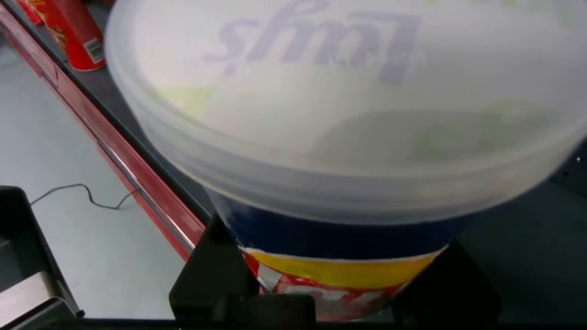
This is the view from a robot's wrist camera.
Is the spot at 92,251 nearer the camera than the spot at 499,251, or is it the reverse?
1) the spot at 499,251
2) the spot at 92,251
1)
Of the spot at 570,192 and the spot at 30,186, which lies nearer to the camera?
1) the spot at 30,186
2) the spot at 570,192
2)
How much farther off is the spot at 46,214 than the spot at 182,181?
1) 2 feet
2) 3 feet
2)
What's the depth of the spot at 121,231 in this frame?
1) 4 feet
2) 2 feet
1)
